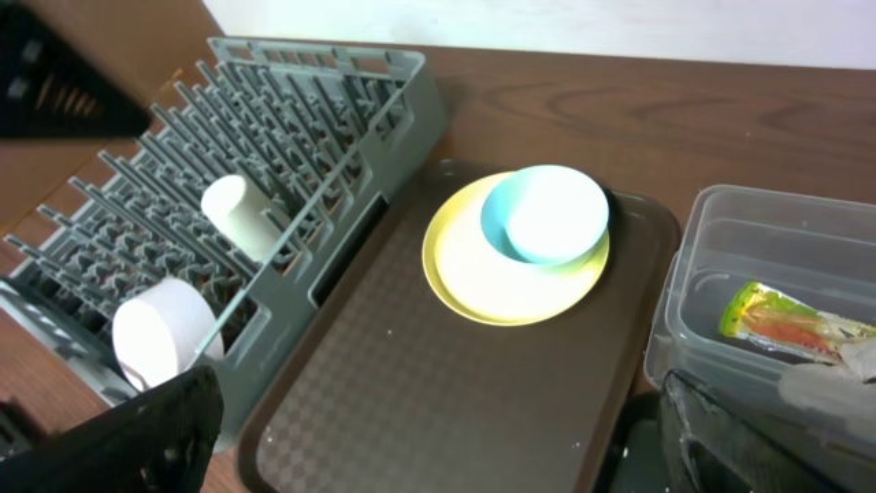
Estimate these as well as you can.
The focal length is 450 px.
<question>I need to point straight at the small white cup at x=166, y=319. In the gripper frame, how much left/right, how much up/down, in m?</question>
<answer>The gripper should go 0.243 metres to the left and 0.155 metres down.</answer>
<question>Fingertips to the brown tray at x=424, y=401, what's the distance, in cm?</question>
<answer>About 32.0 centimetres from the brown tray at x=424, y=401.</answer>
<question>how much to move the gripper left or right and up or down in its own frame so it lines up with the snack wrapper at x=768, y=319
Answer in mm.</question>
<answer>To center the snack wrapper at x=768, y=319 on the tool axis, the gripper moves 254 millimetres to the right and 120 millimetres down.</answer>
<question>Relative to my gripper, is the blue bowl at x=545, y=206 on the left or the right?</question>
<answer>The answer is right.</answer>
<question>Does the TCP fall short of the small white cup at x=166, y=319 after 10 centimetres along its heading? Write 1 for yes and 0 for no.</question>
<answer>1</answer>
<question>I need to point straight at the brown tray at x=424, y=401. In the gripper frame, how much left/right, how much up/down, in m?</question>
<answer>To line the gripper up with the brown tray at x=424, y=401 in its own frame, it should move 0.010 metres to the left and 0.221 metres down.</answer>
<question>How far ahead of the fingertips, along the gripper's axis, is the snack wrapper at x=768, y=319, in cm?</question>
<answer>21.1 centimetres or so.</answer>
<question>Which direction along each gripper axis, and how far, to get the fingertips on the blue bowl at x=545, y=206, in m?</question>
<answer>Measured from the fingertips in the end effector's frame, the blue bowl at x=545, y=206 lies 0.115 metres to the right, 0.087 metres down and 0.374 metres forward.</answer>
